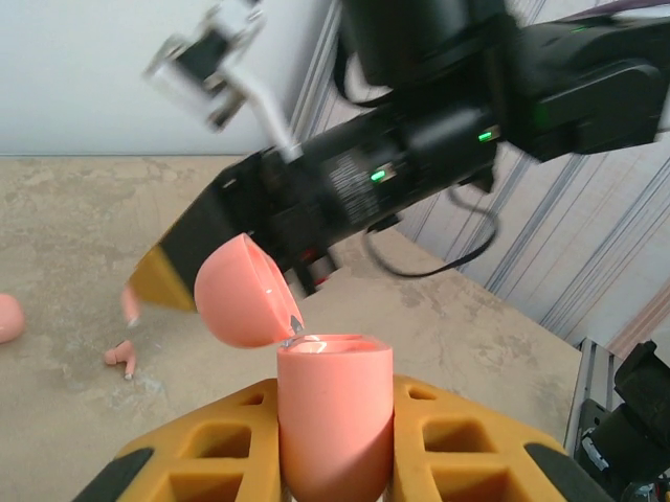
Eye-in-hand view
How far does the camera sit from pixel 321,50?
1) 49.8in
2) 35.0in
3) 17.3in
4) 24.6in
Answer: 2
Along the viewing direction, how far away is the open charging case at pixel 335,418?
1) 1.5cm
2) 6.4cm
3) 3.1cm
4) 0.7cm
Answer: 2
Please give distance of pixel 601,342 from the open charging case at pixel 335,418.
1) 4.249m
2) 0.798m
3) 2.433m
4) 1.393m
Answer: 2
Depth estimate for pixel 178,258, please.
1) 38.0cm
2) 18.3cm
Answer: 2
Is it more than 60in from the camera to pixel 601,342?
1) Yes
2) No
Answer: 2
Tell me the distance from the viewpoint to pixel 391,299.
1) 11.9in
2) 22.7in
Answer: 2
